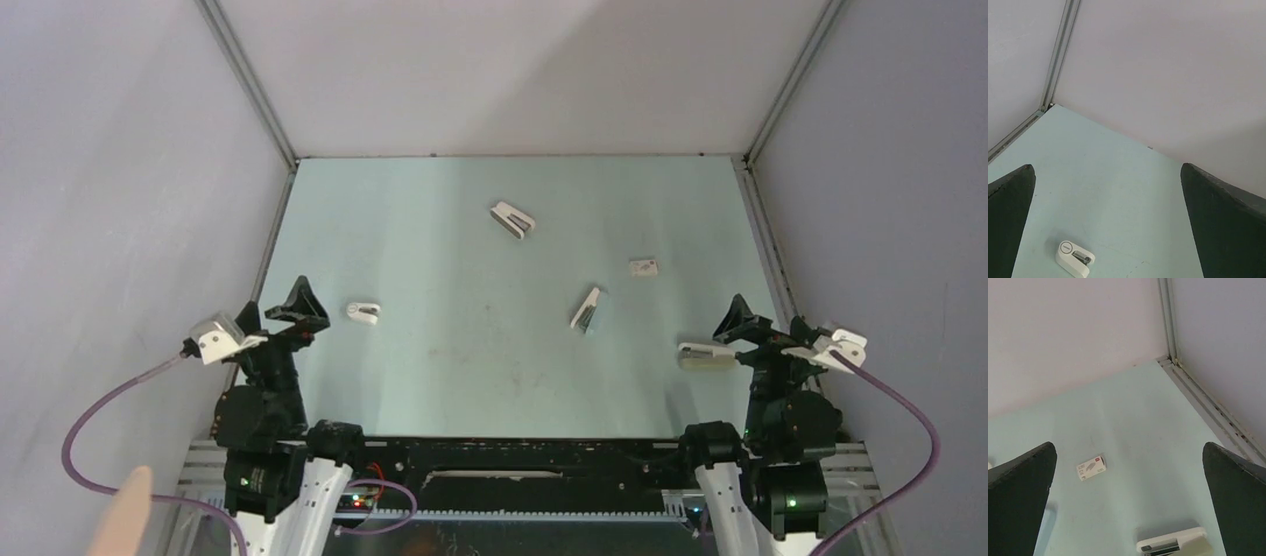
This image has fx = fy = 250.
For the fingertips to be even with the small white wedge-shaped stapler at (1075, 258), the arm must advance 0.027 m.
The left/right displacement of the small white wedge-shaped stapler at (1075, 258) relative to the tool tip is 0.056 m to the left.
